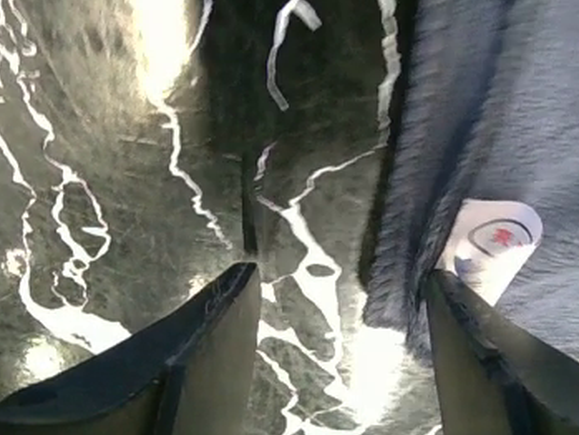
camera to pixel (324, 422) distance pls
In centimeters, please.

19.7

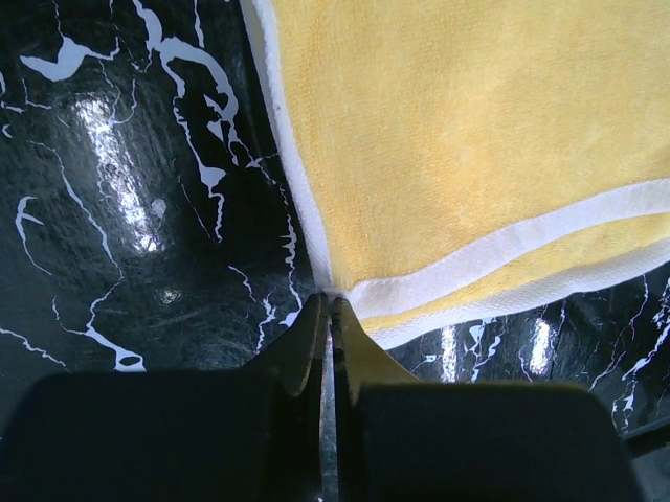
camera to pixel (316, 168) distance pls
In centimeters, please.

13.8

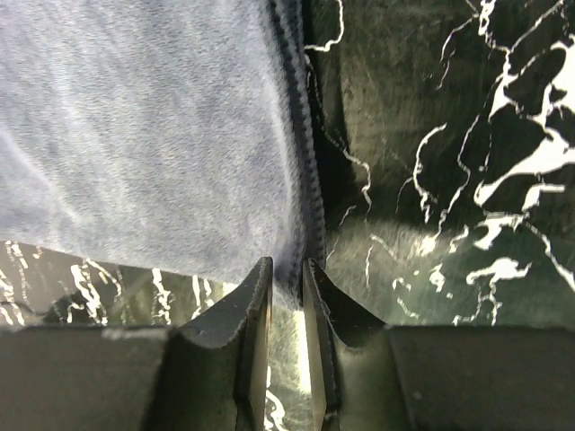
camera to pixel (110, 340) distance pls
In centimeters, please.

3.3

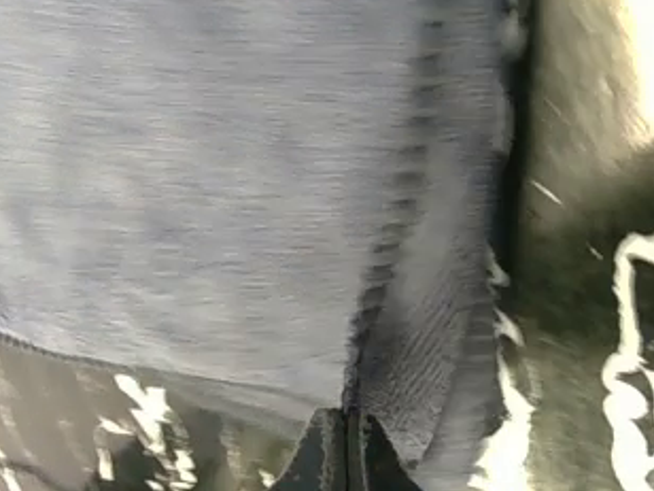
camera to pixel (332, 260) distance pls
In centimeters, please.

15.4

